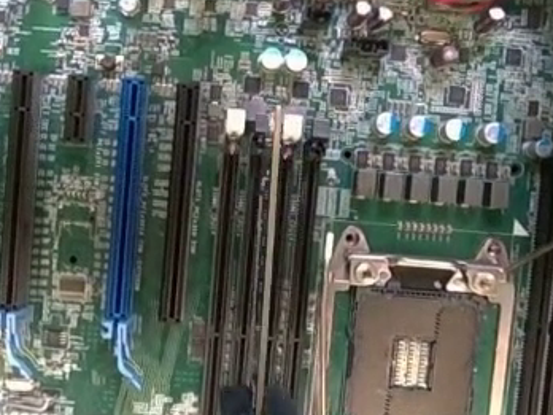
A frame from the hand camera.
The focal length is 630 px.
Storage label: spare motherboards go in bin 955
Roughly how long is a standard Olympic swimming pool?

An Olympic swimming pool is 50 metres long.

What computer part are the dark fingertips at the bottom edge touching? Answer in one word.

RAM

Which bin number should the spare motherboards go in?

Bin 955

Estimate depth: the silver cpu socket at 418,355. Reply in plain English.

Relative to the camera, the silver cpu socket at 418,355 sits at a depth of 25.0 centimetres.

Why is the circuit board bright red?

It's green, not red.

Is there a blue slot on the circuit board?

Yes, there is a long blue slot on the left side of the board.

